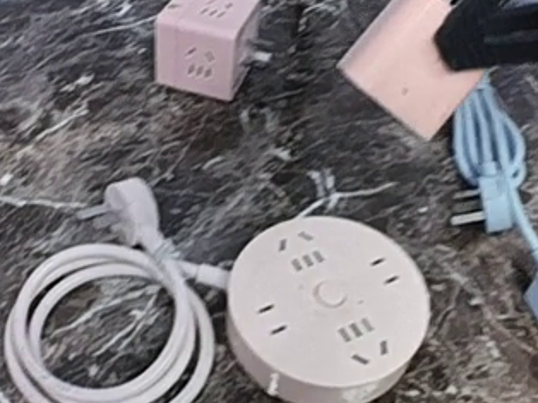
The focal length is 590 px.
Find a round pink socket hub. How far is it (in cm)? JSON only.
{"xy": [329, 300], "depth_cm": 28.2}
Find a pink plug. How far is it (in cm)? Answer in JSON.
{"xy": [208, 26], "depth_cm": 37.9}
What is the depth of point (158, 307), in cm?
29.2
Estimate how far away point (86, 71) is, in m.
0.417
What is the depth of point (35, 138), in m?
0.358
